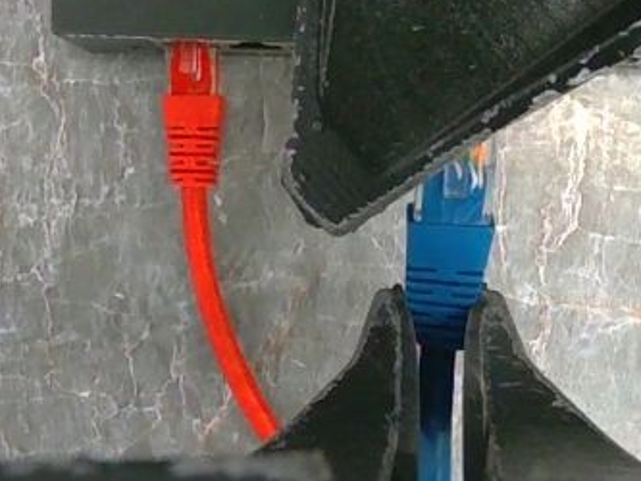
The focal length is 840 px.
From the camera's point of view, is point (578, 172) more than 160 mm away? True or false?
True
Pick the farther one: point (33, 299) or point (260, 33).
Point (33, 299)
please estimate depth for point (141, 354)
~221 mm
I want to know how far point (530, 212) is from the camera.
~212 mm
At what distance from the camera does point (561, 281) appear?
~212 mm
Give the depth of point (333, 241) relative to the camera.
~216 mm
